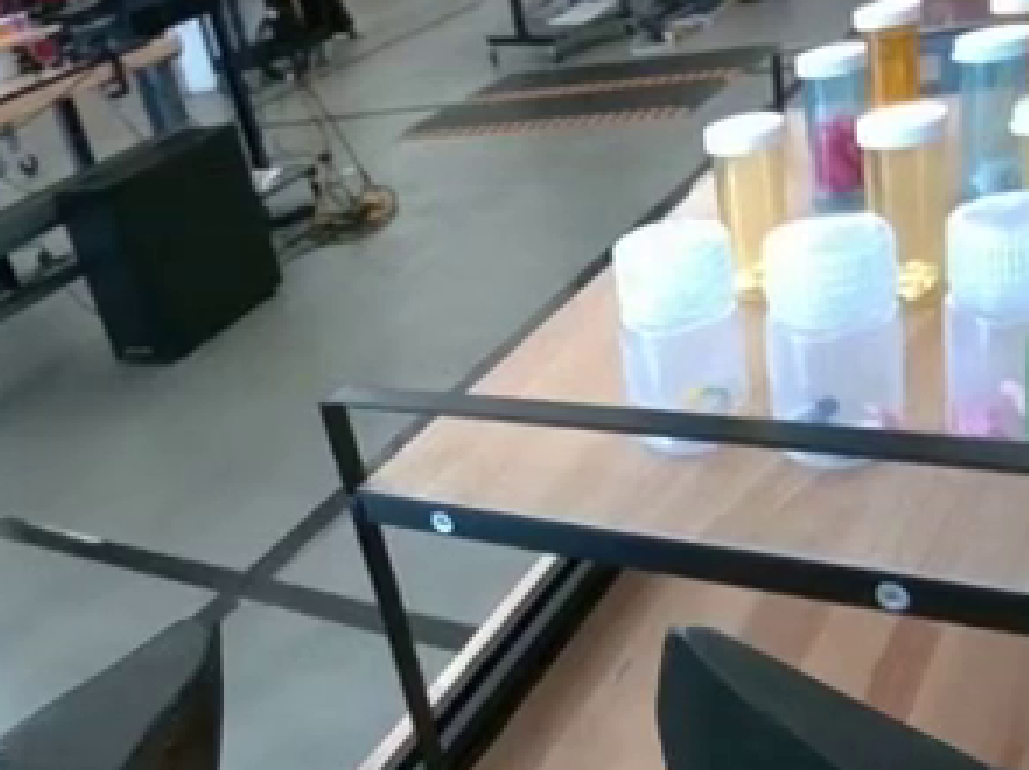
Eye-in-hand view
1. Printing this photo line by line beginning at the top, would the yellow bottle at (887, 19) start printing earlier than the white cap at (831, 250)?
yes
2. Rotate this image 180 degrees: would the white cap at (831, 250) then appear higher than the yellow bottle at (887, 19)?
yes
3. A gripper starting at the camera moves straight at a fixed speed. Which of the white cap at (831, 250) or the yellow bottle at (887, 19) takes more time to reach?
the yellow bottle
4. If the white cap at (831, 250) is ranked as more distant from the camera than the yellow bottle at (887, 19), is that ranking wrong or correct?
wrong
5. Suppose the image is cut down the middle and the two halves trade places. Would the white cap at (831, 250) then sit in the left-hand half?
yes
